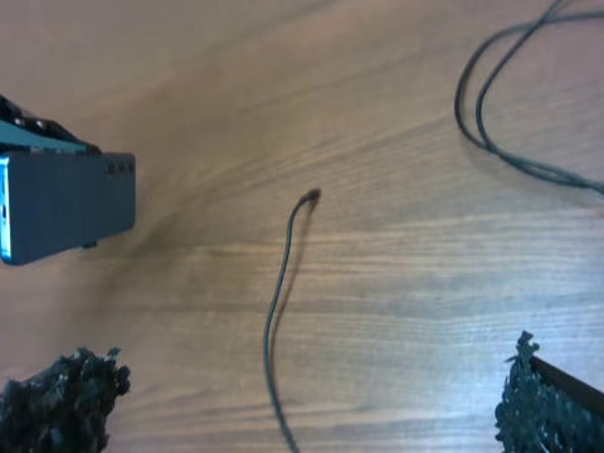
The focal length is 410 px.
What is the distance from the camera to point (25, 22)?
70.9 centimetres

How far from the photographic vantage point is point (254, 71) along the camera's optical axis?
24.21 inches

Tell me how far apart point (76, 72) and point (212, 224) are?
20.59 inches

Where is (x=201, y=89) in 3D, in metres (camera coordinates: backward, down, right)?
(-0.668, -0.223, -0.162)

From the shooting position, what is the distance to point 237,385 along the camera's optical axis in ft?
1.354

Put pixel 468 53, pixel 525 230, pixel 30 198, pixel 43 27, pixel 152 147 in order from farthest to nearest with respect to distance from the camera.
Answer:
pixel 43 27 → pixel 152 147 → pixel 468 53 → pixel 525 230 → pixel 30 198

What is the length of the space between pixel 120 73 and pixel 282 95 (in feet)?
1.358

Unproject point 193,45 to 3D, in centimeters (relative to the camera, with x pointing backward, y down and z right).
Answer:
(-70.9, -31.3, -18.8)

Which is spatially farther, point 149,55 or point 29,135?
point 149,55

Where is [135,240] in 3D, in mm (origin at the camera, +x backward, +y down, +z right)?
(-595, 21, -240)

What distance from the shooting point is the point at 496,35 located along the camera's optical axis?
42.1 centimetres

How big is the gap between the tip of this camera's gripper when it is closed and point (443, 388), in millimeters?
263

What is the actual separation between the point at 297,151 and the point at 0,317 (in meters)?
0.599

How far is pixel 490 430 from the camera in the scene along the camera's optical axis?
29.0 cm

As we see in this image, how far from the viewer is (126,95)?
31.59 inches

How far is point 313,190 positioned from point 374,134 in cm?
9.2

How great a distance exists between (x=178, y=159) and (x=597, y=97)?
1.719ft

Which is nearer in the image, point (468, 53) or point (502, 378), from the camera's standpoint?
point (502, 378)

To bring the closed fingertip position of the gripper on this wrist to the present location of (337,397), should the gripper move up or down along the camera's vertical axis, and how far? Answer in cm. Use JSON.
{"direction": "down", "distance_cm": 11.5}

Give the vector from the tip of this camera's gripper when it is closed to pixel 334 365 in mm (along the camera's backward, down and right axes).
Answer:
(-275, 91, 27)

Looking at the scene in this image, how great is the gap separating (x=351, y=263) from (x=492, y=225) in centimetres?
13.3

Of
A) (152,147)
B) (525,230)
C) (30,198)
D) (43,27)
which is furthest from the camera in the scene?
(43,27)

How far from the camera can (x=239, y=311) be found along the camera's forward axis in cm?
44.8

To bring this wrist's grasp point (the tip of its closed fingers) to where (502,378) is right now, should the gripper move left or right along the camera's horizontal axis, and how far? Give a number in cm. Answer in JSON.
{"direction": "right", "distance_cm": 14.7}

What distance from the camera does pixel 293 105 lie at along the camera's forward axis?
538mm

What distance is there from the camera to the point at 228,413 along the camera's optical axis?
40.5 centimetres

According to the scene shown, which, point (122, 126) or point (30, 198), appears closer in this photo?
point (30, 198)
